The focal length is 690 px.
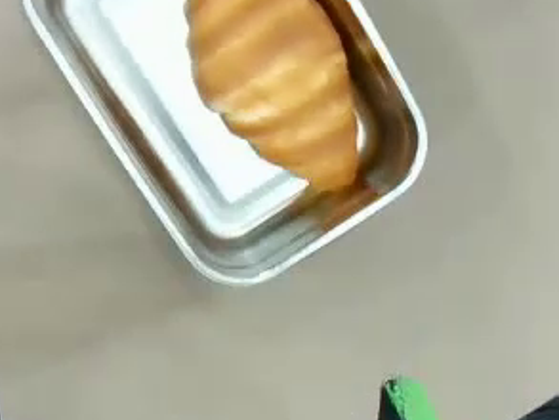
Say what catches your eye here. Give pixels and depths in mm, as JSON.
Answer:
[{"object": "roll", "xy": [275, 52], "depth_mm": 311}]

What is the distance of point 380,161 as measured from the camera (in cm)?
35.0

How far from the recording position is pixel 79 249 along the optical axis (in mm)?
357

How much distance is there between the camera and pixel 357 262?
386 mm

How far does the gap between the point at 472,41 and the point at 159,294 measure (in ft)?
0.733

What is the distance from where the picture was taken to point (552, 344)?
1.386 feet

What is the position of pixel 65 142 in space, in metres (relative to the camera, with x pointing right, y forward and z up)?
(-0.110, 0.344, 0.035)

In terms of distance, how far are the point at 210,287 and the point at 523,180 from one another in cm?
19.3

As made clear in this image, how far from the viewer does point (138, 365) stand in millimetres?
375

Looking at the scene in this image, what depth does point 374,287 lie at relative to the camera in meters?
0.391

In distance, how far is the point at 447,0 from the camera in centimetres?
36.6

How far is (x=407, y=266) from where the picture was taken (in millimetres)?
392

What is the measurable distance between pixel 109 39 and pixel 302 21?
100 mm

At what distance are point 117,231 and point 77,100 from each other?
7.3 cm

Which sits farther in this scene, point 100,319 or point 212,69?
point 100,319

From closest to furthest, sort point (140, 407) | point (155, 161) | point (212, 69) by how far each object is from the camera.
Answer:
1. point (212, 69)
2. point (155, 161)
3. point (140, 407)

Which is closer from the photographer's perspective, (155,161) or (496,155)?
(155,161)

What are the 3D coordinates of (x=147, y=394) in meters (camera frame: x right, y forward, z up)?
(-0.073, 0.380, -0.105)
